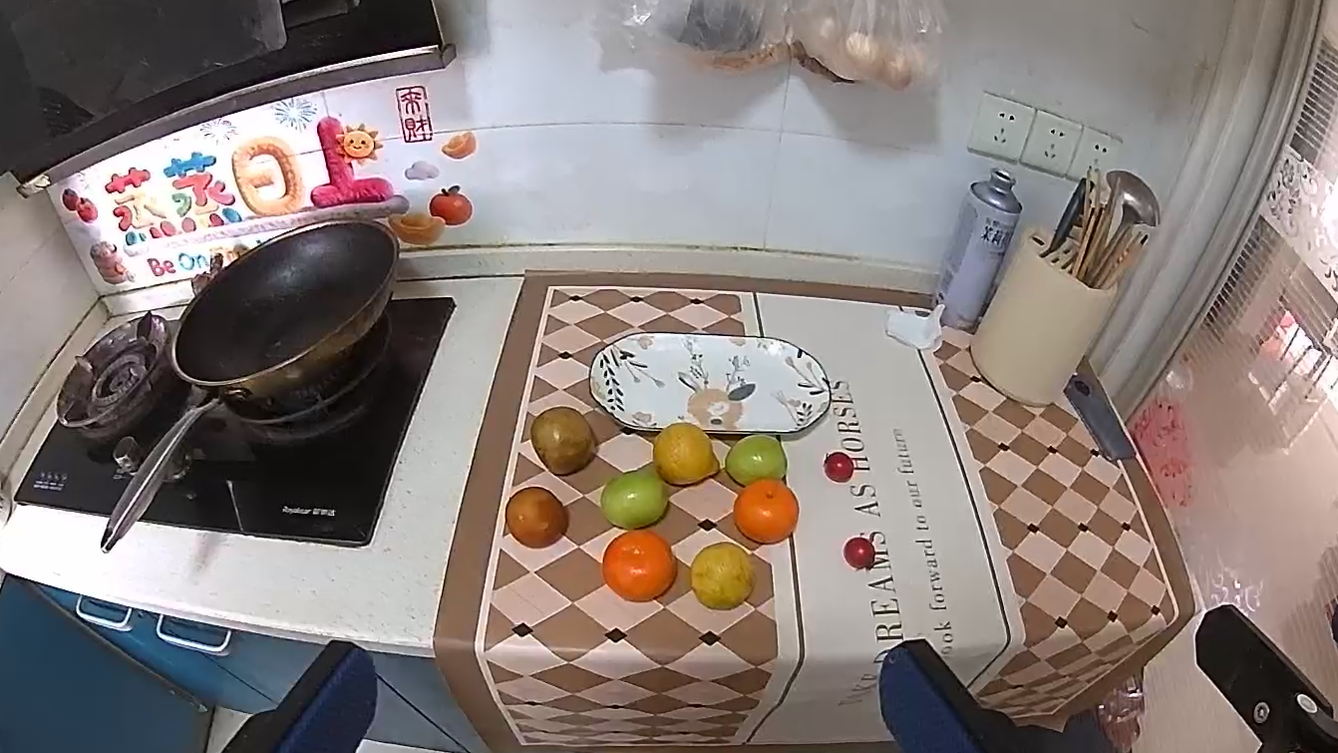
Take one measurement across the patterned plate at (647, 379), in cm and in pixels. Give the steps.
Real size ~ 28.0 cm
Edges: (590, 380), (829, 387)
Size in the image = sqrt((829 - 590)**2 + (387 - 380)**2) = 239 px
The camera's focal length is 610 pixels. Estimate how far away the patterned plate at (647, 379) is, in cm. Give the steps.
Depth = focal length * real size / size in the image = 610 * 28.0 / 239 = 71.5 cm
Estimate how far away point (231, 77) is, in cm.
50.5
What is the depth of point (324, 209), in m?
0.775
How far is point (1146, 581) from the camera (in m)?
0.533
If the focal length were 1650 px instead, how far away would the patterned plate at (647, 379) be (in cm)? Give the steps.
Depth = focal length * real size / size in the image = 1650 * 28.0 / 239 = 193.3 cm
